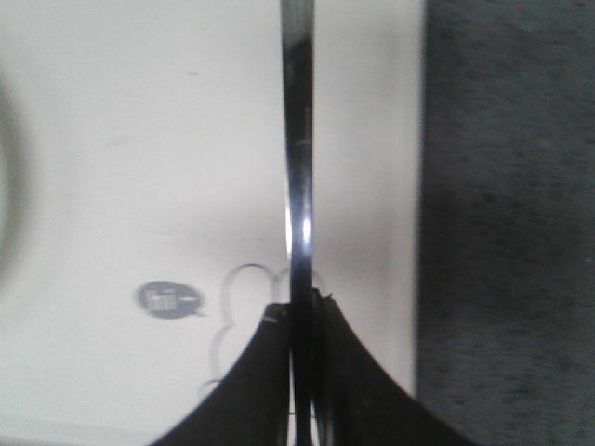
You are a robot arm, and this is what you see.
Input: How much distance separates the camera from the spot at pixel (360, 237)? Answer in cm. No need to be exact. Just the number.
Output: 21
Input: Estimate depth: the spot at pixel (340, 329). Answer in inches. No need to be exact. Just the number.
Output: 4
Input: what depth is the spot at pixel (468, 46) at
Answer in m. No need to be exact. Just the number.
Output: 0.21
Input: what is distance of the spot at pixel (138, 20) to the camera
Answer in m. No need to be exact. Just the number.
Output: 0.21
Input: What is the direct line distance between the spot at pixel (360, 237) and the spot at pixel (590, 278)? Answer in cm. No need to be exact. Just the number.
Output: 11
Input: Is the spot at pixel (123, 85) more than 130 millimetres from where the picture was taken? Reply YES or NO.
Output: YES
